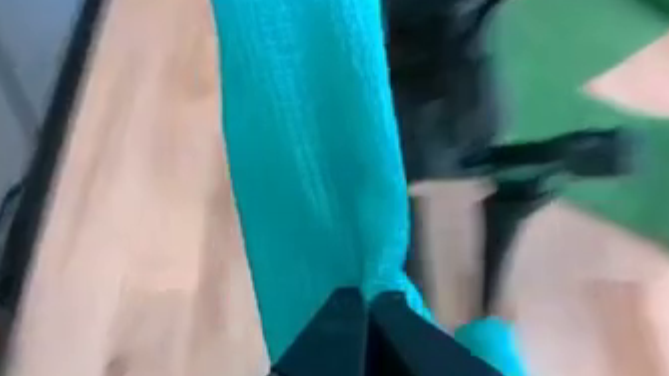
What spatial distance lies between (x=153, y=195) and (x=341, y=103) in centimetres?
29.9

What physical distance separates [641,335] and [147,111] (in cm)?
33.0

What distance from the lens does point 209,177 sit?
0.403 metres

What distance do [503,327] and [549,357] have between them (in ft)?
0.143

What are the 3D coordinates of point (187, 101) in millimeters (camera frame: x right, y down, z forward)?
(-100, -59, 438)

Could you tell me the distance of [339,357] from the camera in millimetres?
79

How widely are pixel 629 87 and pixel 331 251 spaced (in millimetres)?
415

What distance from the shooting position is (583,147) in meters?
0.282

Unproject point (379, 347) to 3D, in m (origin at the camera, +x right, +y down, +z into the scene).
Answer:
(0.006, 0.022, 0.088)

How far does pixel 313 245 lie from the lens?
4.66 inches

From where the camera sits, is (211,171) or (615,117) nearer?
(211,171)

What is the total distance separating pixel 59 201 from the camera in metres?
0.386

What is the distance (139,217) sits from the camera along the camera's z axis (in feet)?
1.257

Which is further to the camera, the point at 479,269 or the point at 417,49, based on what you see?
the point at 479,269

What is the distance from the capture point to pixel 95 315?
0.346 m

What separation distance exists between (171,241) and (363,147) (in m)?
0.281

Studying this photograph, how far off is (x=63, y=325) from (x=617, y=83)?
0.398m

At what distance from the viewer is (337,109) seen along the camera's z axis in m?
0.117

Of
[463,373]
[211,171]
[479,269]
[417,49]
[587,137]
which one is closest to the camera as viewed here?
[463,373]

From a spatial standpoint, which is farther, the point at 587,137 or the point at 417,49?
the point at 587,137

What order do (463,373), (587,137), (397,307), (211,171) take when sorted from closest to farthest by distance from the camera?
(463,373) < (397,307) < (587,137) < (211,171)

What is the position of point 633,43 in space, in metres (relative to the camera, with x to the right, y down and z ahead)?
(0.222, -0.108, 0.492)

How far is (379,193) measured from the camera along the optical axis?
115 millimetres
